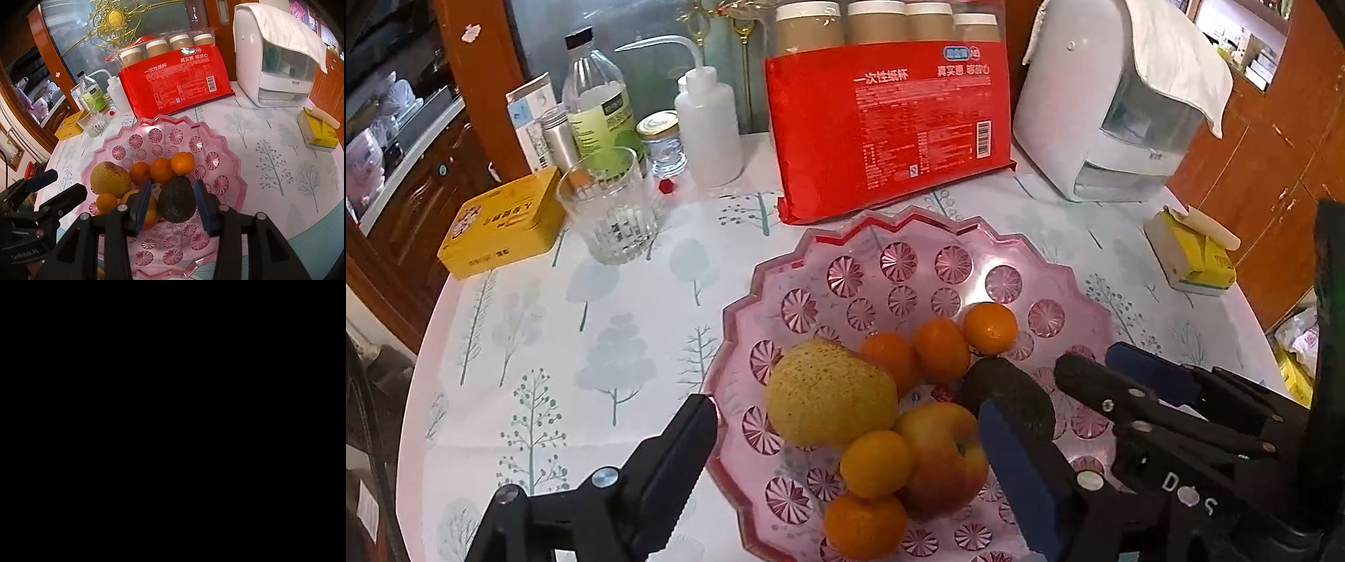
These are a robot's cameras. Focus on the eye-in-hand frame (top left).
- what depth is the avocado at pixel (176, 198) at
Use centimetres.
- Roughly 16.8 cm.
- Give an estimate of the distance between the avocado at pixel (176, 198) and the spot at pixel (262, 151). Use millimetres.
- approx 207 mm
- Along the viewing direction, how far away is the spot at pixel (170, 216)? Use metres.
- Around 0.164 m.
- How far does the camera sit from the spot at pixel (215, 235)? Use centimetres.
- Estimated at 6.5 cm.
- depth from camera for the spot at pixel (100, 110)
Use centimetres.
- Roughly 44.0 cm from the viewpoint.
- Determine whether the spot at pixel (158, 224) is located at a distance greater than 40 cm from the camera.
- no
